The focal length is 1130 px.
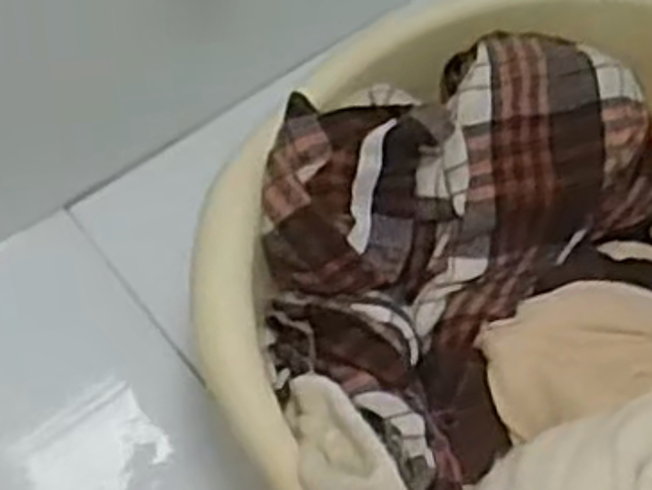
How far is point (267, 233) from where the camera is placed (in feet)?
1.633

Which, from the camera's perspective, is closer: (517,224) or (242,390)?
(242,390)

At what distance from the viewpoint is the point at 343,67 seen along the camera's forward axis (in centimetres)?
53.2

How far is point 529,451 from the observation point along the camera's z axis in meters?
0.461

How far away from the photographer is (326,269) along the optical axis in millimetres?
493

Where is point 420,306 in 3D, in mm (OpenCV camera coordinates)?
(43, 28, 509)

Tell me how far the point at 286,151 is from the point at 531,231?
0.117 meters

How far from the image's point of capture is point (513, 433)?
48.2 centimetres

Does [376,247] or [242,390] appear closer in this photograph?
[242,390]

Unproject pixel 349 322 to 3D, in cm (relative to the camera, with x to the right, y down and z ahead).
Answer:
(1.0, 3.4, 48.7)

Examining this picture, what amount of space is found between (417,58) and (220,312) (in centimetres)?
17.8

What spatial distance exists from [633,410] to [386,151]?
0.502 feet

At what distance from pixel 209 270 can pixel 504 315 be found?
13.1 cm

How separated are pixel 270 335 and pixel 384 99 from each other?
0.120m

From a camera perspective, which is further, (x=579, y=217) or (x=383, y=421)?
(x=579, y=217)

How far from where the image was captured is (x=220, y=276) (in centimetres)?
47.4

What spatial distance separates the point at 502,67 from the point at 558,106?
1.23 inches

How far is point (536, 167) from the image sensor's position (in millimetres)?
509

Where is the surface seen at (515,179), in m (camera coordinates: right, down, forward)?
(0.086, -0.029, 0.507)

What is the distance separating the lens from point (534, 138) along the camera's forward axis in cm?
51.3

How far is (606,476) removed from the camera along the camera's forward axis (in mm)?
442
